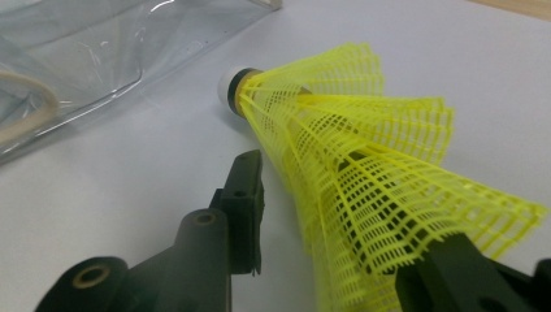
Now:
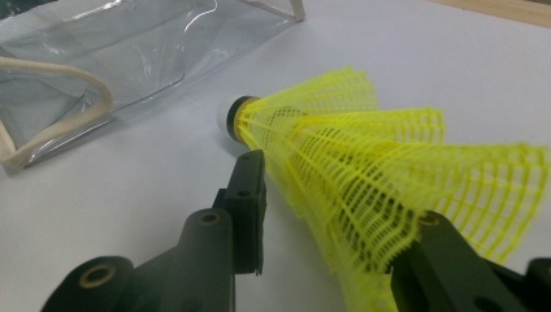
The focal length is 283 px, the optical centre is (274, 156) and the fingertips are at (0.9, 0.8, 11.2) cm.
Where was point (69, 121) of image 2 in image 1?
[8, 129]
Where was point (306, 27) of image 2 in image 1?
[284, 17]
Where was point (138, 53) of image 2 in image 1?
[86, 50]
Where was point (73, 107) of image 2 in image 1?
[17, 108]
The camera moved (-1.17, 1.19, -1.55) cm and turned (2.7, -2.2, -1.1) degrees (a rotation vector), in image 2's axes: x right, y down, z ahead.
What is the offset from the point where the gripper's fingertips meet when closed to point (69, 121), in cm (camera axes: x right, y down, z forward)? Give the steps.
In image 1: (8, 129)
Lens distortion: small
Without the rotation = (8, 129) rotated by (-2.7, 2.2, 1.1) degrees = (29, 138)
Parallax in x = 29 - 69 = -40 px
Pixels from centre = 29 - 274 = -245 px
Depth = (focal length × move right - pixels from centre × move ahead) / parallax = (283 × (-1.17) - (-245) × (-1.55)) / (-40) = (-331.11 - 379.75) / (-40) = -710.86 / (-40) = 17.8 cm
Right of the camera = (x - centre x) × depth / focal length = (69 - 274) × 17.8 / 283 = -12.9 cm
Down from the camera = (y - centre y) × depth / focal length = (121 - 156) × 17.8 / 283 = -2.2 cm
From the fingertips = (right, down, depth) - fingertips = (-12.9, -2.2, 17.8) - (0.9, 0.8, 11.2) = (-13.8, -3.0, 6.6) cm
Would the fingertips close on that exact spot? no
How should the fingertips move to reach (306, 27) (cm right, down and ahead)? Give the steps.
In image 1: (284, 17)
Lens distortion: small
Without the rotation = (284, 17) rotated by (-2.7, 2.2, 1.1) degrees = (297, 33)
Parallax in x = 297 - 306 = -9 px, too small to triangulate
Depth by eye ≈ 24.7 cm
Right of the camera = (x - centre x) × depth / focal length = (306 - 274) × 24.7 / 283 = 2.8 cm
Down from the camera = (y - centre y) × depth / focal length = (27 - 156) × 24.7 / 283 = -11.3 cm
From the fingertips = (right, down, depth) - fingertips = (2.8, -11.3, 24.7) - (0.9, 0.8, 11.2) = (1.9, -12.1, 13.5) cm
Would the fingertips close on that exact spot? no
